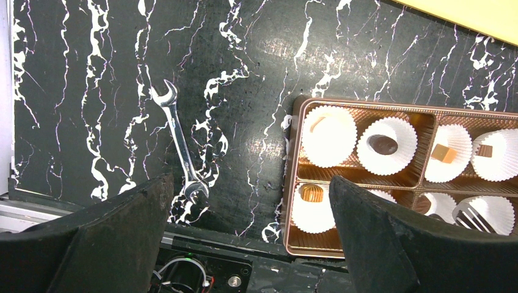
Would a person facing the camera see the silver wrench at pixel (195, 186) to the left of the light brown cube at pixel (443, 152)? no
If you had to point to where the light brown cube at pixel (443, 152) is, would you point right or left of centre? right
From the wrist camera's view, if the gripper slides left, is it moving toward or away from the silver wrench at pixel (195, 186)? toward
